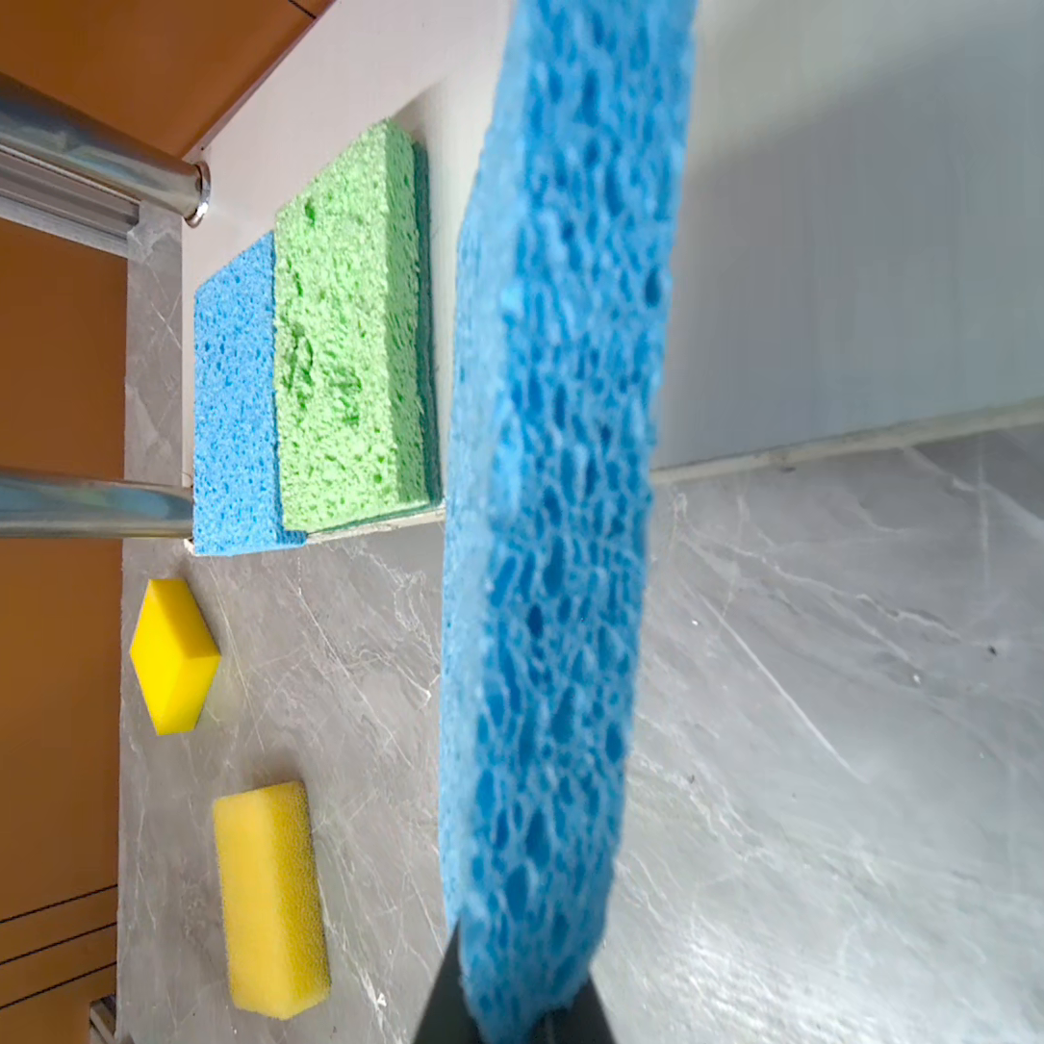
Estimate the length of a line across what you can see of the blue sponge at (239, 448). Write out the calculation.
Actual span ≈ 12.1 cm
Opposite edges: (220, 272), (250, 551)
Span in pixels = √((250 - 220)² + (551 - 272)²) = 281 px
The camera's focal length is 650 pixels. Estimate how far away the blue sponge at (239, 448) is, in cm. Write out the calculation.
Distance from the camera = focal length · actual span / span in pixels = 650 · 12.1 / 281 = 28.0 cm
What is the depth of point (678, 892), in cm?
22.2
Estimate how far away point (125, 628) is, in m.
0.597
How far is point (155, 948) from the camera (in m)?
0.533
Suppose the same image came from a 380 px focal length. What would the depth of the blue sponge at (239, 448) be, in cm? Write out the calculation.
Distance from the camera = focal length · actual span / span in pixels = 380 · 12.1 / 281 = 16.4 cm
